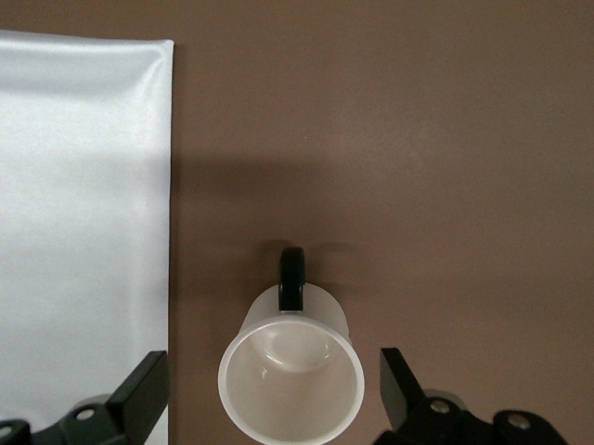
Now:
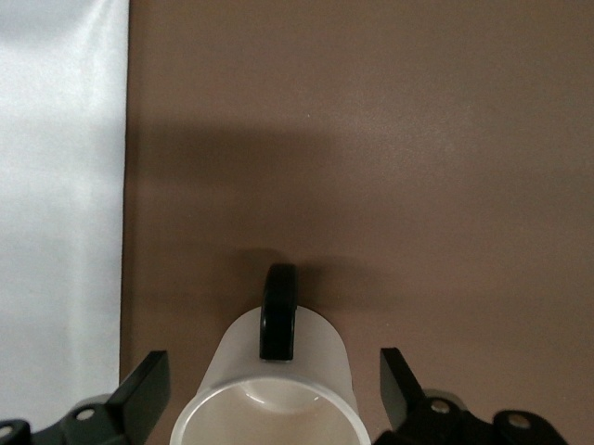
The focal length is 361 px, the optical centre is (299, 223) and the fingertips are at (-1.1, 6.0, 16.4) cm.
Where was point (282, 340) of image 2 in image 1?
[294, 298]
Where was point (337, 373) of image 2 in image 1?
[341, 327]
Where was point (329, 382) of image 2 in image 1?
[331, 327]
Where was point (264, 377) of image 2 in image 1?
[282, 321]
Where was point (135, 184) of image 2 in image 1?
[178, 197]
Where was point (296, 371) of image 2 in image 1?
[306, 317]
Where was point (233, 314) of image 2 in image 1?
[256, 292]
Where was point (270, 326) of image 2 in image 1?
[285, 289]
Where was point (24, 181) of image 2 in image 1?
[95, 198]
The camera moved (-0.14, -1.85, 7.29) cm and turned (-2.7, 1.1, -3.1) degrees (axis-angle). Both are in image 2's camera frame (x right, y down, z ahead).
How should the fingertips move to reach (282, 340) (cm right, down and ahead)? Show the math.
Match in image 1: (294, 298)
Lens distortion: small
Corrected for the turn = (294, 298) rotated by (2.7, -1.1, 3.1) degrees = (284, 280)
Disparity in y = 280 − 340 = -60 px
Pixels from centre = 280 − 223 = 57 px
Depth = (focal length × move down − pixels from centre × move ahead) / disparity = (361 × (-1.85) − 57 × 7.29) / (-60) = (-667.85 − 415.53) / (-60) = -1083.38 / (-60) = 18.1 cm
Right of the camera = (x − centre x) × depth / focal length = (282 − 299) × 18.1 / 361 = -0.9 cm
Down from the camera = (y − centre y) × depth / focal length = (340 − 223) × 18.1 / 361 = 5.9 cm
Offset = (right, down, depth) − fingertips = (-0.9, 5.9, 18.1) − (-1.1, 6.0, 16.4) = (0.2, -0.1, 1.7) cm
If I closed now, would that point be between the fingertips? no
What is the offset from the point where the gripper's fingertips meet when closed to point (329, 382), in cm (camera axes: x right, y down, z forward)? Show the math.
Match in image 1: (331, 327)
Lens distortion: small
Corrected for the turn = (331, 327) rotated by (2.7, -1.1, 3.1) degrees = (319, 310)
Disparity in y = 310 − 382 = -72 px
Pixels from centre = 310 − 223 = 87 px
Depth = (focal length × move down − pixels from centre × move ahead) / disparity = (361 × (-1.85) − 87 × 7.29) / (-72) = (-667.85 − 634.23) / (-72) = -1302.08 / (-72) = 18.1 cm
Right of the camera = (x − centre x) × depth / focal length = (329 − 299) × 18.1 / 361 = 1.5 cm
Down from the camera = (y − centre y) × depth / focal length = (382 − 223) × 18.1 / 361 = 8.0 cm
Offset = (right, down, depth) − fingertips = (1.5, 8.0, 18.1) − (-1.1, 6.0, 16.4) = (2.6, 2.0, 1.7) cm
If I closed now, would that point be between the fingertips? no
